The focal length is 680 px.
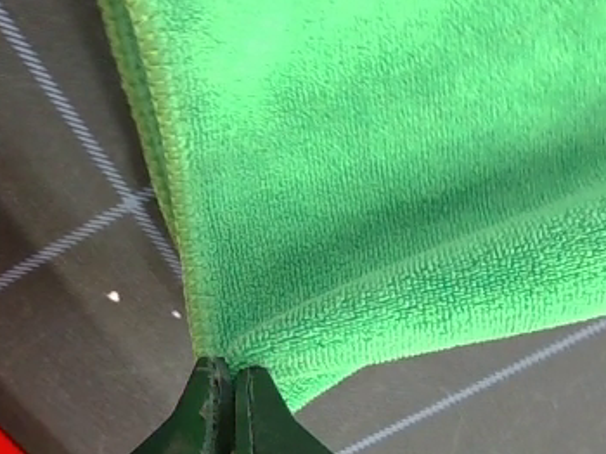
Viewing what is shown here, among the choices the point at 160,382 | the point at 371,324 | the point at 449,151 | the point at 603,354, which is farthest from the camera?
the point at 603,354

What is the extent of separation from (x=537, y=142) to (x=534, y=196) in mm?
14

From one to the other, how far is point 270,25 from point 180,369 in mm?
99

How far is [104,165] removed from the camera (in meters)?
0.17

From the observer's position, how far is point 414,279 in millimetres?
154

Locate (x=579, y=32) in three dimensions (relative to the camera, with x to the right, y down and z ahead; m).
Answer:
(0.065, -0.046, 0.172)

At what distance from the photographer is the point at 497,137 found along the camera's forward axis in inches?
6.84

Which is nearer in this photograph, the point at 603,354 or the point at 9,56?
the point at 9,56

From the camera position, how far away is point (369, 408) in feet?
0.70

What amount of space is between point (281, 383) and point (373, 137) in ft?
0.21

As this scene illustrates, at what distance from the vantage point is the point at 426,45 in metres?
0.17

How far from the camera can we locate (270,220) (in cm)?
16.5

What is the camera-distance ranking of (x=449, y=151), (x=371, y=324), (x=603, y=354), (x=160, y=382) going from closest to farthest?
(x=371, y=324)
(x=449, y=151)
(x=160, y=382)
(x=603, y=354)

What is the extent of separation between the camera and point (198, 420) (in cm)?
10.2

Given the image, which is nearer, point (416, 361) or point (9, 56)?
point (9, 56)

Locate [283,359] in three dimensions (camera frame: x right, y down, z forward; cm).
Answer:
(-0.4, 2.9, 14.6)

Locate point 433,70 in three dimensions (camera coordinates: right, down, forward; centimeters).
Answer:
(3.1, -3.7, 16.9)

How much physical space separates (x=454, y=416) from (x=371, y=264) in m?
0.09

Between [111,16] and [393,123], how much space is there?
7.0 centimetres

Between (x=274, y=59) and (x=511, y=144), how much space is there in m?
0.06

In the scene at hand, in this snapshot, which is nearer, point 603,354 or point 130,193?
point 130,193

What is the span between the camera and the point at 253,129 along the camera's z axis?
0.16 meters

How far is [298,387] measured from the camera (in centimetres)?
15.2
